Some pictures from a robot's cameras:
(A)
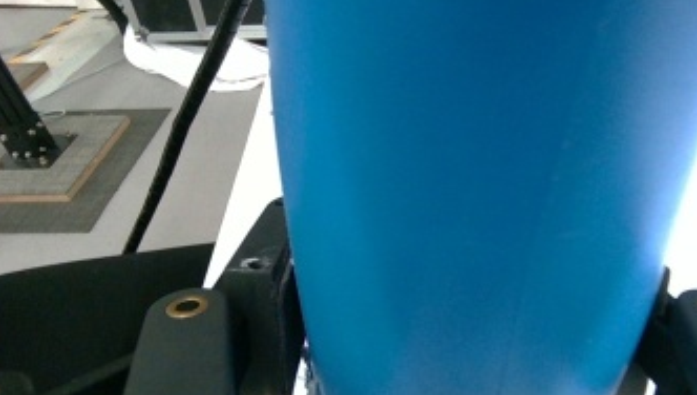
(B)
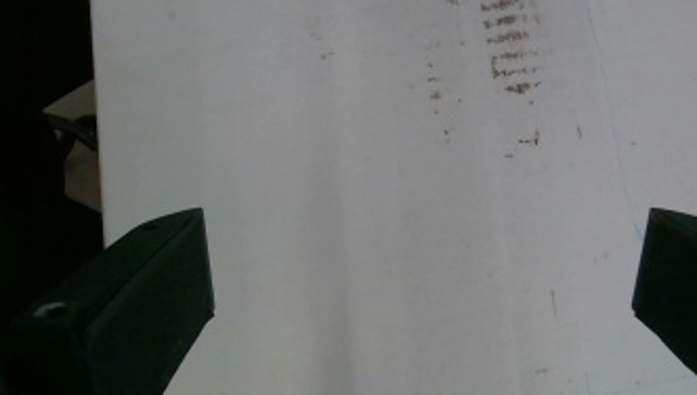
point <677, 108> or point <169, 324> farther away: point <677, 108>
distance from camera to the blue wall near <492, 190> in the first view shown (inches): 1.7
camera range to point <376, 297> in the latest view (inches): 9.9
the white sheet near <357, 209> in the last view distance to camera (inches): 10.1
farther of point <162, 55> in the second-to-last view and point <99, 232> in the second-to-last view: point <162, 55> in the second-to-last view
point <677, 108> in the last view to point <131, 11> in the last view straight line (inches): 13.4
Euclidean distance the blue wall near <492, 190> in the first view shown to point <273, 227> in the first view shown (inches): 2.1
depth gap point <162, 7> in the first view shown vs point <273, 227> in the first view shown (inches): 67.1
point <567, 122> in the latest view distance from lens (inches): 10.9
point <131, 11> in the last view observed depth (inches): 10.1
